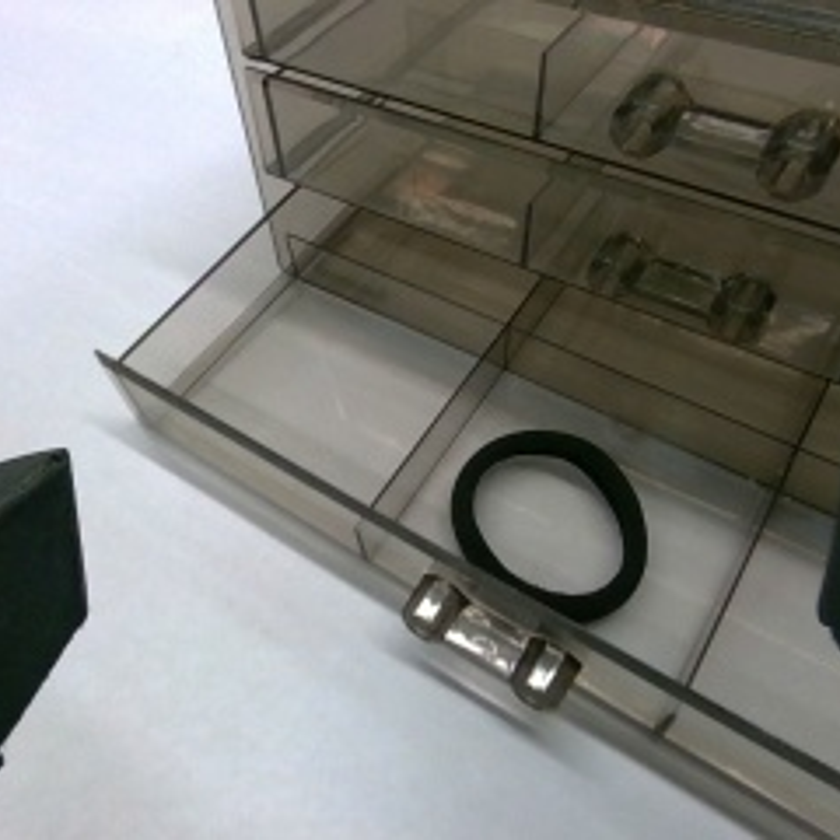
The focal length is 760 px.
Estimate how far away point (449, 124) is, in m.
0.164
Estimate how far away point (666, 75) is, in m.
0.129
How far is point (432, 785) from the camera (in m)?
0.150
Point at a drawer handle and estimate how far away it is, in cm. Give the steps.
Pixel: (796, 148)
Edge pixels: (618, 108), (835, 162)
Size in the image = √((835 − 618)² + (162 − 108)²) = 224 px
Real size ≈ 3.5 cm
Distance = focal length × real size / size in the image = 760 × 3.5 / 224 = 11.9 cm
